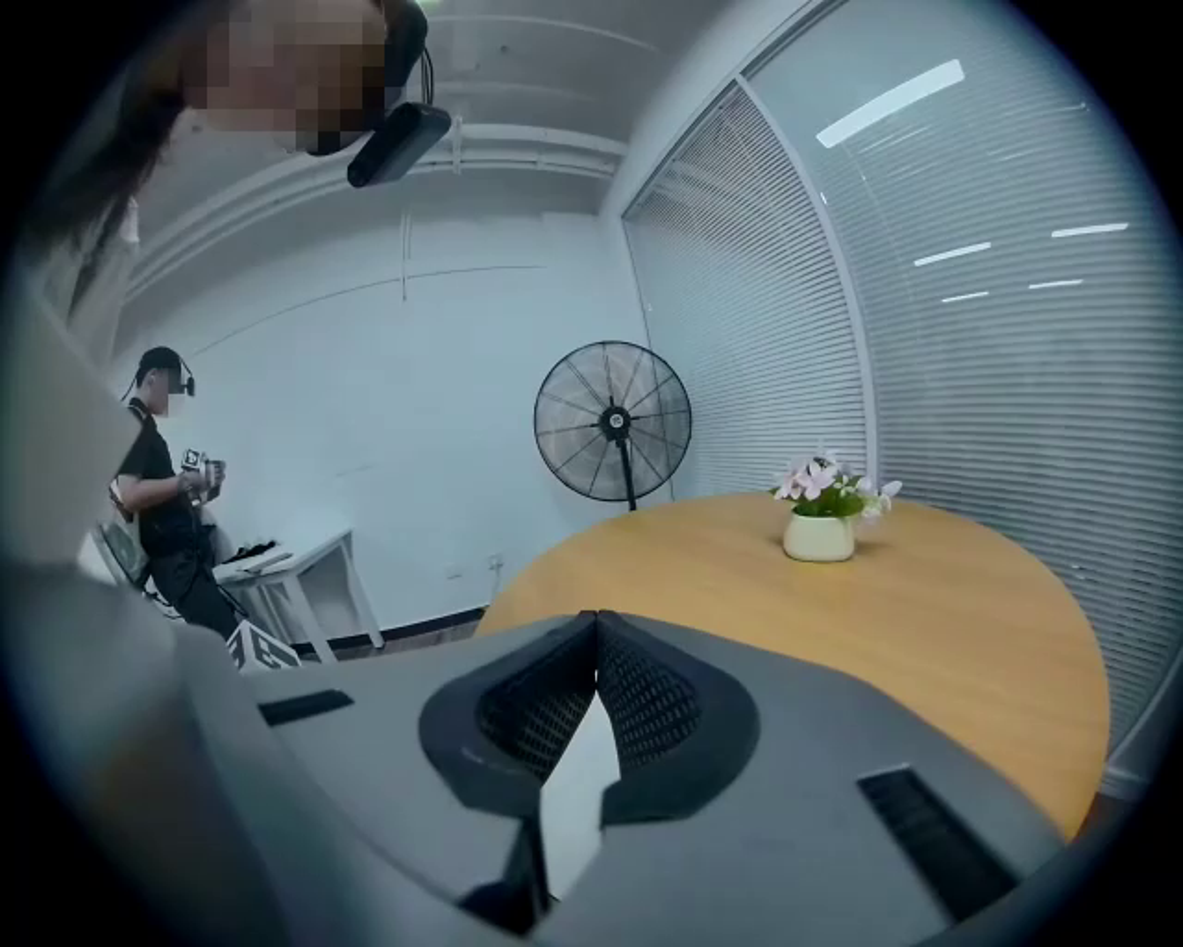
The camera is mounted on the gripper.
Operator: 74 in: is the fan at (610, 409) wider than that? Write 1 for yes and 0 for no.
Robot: 0
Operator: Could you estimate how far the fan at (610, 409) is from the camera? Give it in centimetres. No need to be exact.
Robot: 135 cm
